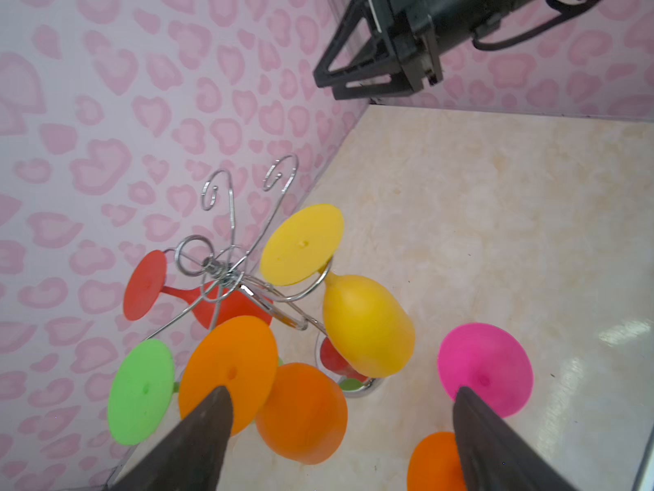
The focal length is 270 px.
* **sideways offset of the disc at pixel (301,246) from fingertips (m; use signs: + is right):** -0.027
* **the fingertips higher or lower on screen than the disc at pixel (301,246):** lower
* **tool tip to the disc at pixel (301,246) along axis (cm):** 13.2
